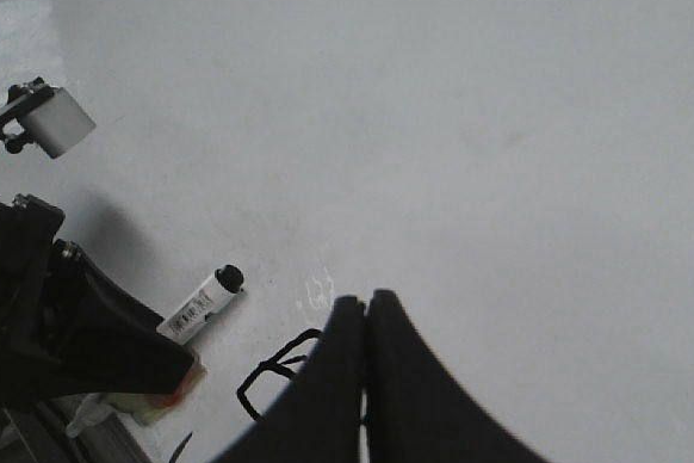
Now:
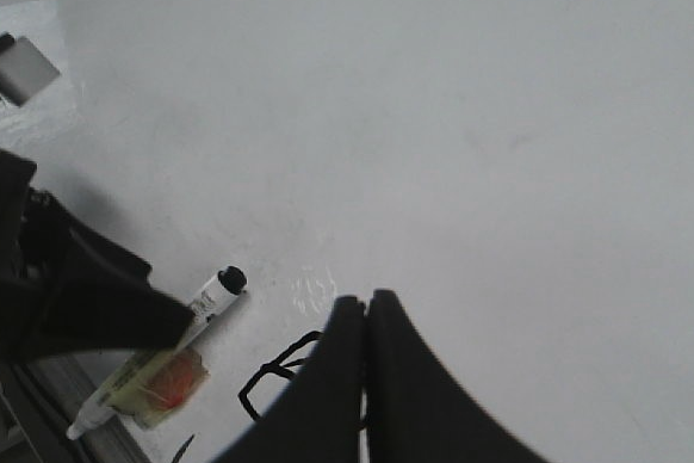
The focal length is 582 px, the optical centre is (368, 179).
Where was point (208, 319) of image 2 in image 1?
[206, 317]
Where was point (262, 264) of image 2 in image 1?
[260, 262]
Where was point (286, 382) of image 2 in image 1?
[286, 381]
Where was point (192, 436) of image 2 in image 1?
[190, 433]
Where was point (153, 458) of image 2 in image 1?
[152, 456]
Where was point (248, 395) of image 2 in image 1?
[246, 393]
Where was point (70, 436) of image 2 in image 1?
[68, 433]
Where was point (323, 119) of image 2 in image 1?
[320, 118]
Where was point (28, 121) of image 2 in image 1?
hidden
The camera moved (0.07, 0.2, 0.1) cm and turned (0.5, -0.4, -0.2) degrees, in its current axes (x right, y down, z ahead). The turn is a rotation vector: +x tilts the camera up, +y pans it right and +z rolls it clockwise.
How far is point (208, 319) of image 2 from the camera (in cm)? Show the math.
In image 1: (206, 317)
Lens distortion: small
With the camera's turn undone = (206, 317) rotated by (-0.5, 0.4, 0.2) degrees = (210, 322)
Disparity in y = 322 - 319 = 3 px, too small to triangulate
Estimated depth ≈ 29.9 cm
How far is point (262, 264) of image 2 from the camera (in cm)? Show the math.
In image 1: (260, 262)
Lens distortion: small
With the camera's turn undone = (260, 262) rotated by (-0.5, 0.4, 0.2) degrees = (264, 267)
Disparity in y = 267 - 264 = 3 px, too small to triangulate
Estimated depth ≈ 32.0 cm
